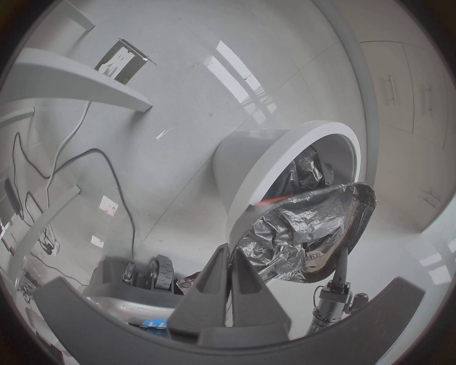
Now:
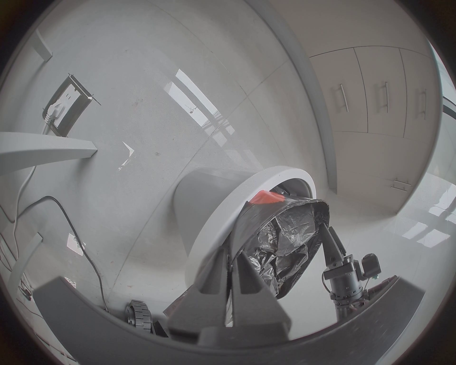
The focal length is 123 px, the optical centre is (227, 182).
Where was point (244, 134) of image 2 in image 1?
[293, 108]
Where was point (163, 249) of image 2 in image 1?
[201, 208]
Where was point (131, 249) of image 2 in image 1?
[171, 204]
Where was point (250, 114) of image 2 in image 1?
[301, 89]
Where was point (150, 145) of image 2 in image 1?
[204, 105]
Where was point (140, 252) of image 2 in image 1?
[179, 208]
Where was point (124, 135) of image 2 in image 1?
[179, 94]
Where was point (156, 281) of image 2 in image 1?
[186, 239]
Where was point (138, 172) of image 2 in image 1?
[190, 130]
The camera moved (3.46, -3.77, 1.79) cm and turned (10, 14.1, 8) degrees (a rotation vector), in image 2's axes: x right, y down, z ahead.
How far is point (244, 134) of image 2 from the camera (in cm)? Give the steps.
Same point in image 1: (293, 108)
Lens distortion: too large to triangulate
Estimated depth ~ 37.7 cm
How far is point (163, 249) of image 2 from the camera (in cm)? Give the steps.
Same point in image 1: (201, 208)
Lens distortion: too large to triangulate
Estimated depth ~ 30.7 cm
